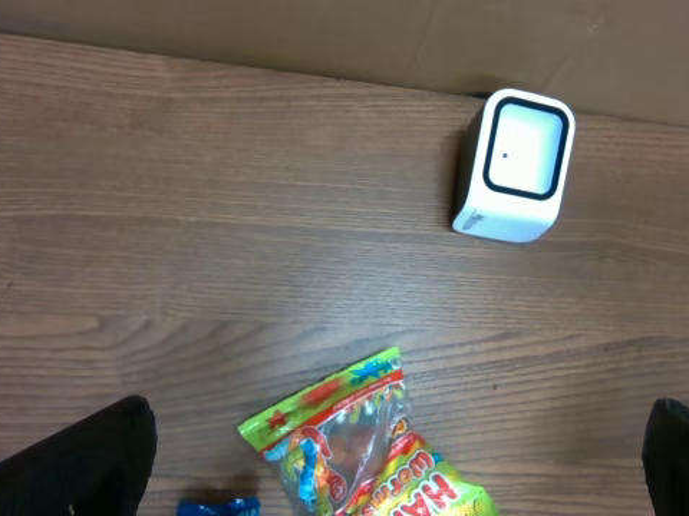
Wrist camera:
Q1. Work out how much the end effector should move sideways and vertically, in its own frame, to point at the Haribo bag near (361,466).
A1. left: 1 inch; down: 9 inches

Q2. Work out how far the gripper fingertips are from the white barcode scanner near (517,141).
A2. about 14 inches

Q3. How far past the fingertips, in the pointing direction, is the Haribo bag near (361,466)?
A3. about 7 inches

